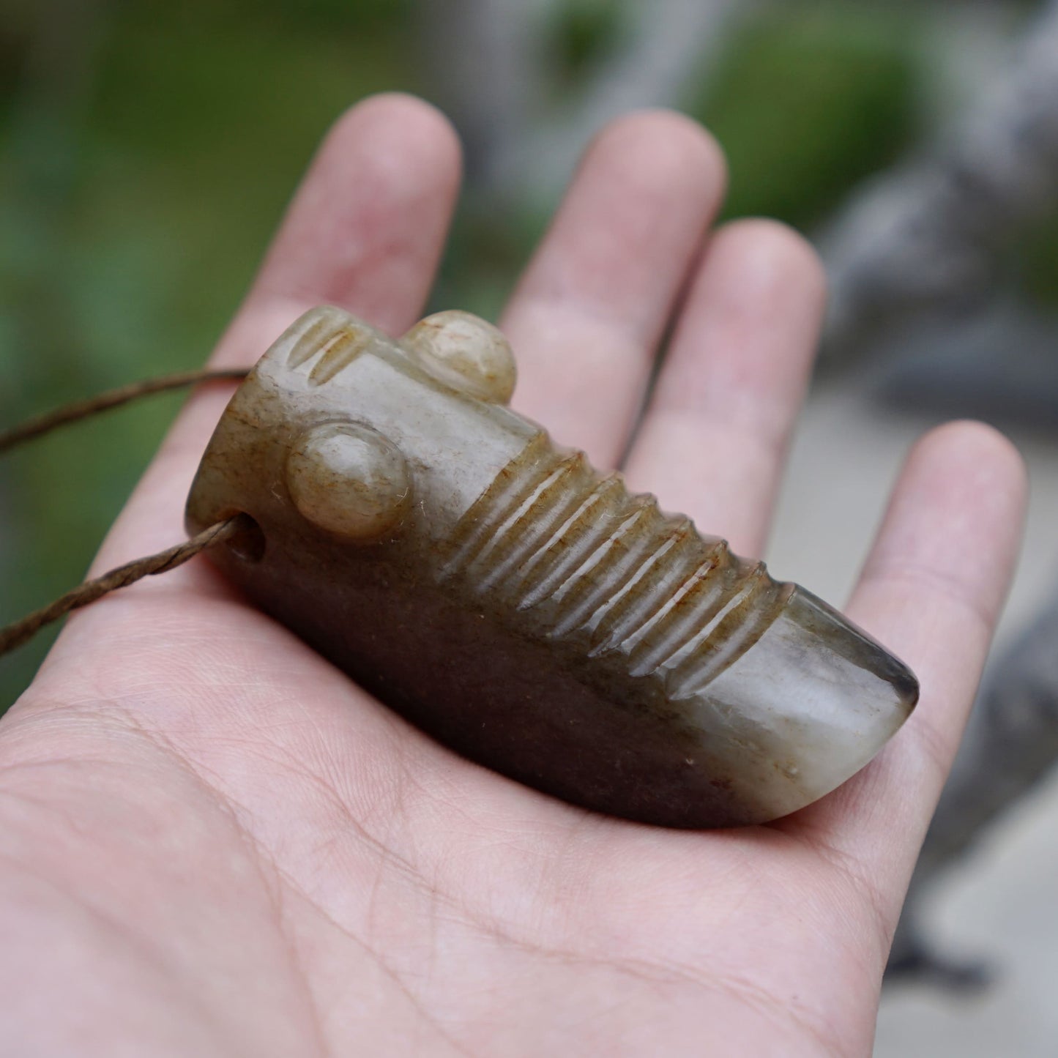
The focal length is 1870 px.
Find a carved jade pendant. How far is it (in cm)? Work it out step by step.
Position in the image: (526, 589)
Endpoints: (230, 408), (848, 774)
Span in the image = √((848 − 230)² + (774 − 408)²) = 718 px
Actual span ≈ 6.6 cm
Distance = focal length × actual span ÷ span in the image = 1870 × 6.6 ÷ 718 = 17.2 cm
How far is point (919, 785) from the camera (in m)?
0.175
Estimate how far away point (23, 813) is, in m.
0.144
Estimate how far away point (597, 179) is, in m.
0.227
